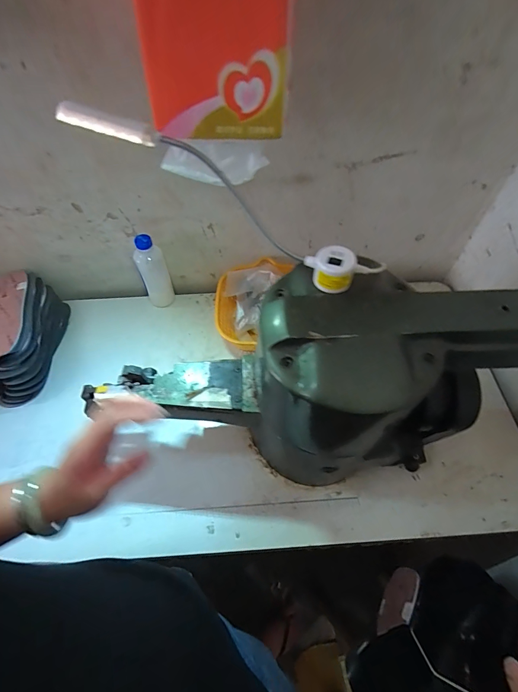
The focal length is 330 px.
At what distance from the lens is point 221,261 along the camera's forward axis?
2.430 ft

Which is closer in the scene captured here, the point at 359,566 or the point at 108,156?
the point at 108,156

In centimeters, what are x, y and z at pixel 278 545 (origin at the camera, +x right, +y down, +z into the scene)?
(3.1, 31.0, 51.4)

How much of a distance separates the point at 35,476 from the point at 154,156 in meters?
0.459

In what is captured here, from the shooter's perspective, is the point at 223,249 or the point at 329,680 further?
the point at 329,680

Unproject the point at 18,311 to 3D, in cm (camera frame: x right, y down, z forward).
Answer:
(-45.8, -6.5, 62.8)

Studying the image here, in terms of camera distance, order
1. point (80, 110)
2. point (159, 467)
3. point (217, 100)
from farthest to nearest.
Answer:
point (159, 467) → point (217, 100) → point (80, 110)

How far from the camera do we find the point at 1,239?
0.638 meters

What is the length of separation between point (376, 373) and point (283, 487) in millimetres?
337

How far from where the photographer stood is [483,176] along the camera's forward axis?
60.4 centimetres

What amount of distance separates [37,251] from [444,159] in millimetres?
793

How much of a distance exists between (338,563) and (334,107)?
121.4 cm

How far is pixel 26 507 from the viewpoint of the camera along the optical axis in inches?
12.77

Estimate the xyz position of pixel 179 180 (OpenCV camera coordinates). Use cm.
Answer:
(-13.4, -28.1, 56.0)

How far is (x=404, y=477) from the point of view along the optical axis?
0.569m

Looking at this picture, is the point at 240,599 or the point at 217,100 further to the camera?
the point at 240,599

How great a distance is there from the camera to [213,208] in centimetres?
62.2

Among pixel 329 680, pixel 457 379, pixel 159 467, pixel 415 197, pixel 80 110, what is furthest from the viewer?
pixel 329 680

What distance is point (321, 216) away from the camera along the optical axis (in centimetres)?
66.0

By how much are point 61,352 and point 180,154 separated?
1.643 ft

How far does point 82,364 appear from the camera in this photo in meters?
0.681

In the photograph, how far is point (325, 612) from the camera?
39.96 inches

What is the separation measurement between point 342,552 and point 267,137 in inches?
46.19
